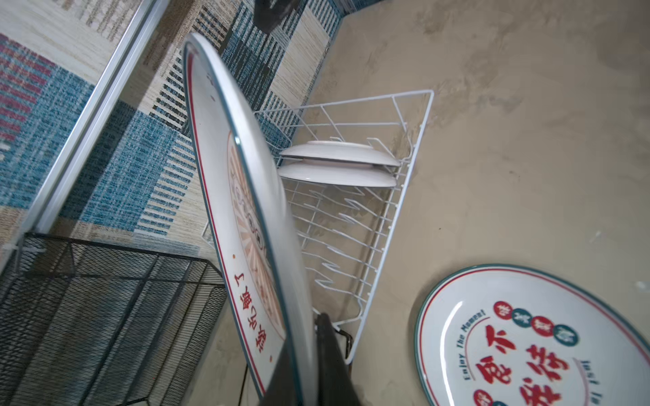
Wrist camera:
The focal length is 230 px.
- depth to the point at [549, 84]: 31.7 cm
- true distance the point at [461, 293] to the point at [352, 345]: 16.2 cm
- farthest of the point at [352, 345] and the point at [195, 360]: the point at [195, 360]
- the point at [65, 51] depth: 35.7 cm
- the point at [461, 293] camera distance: 28.7 cm
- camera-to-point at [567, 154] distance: 28.3 cm
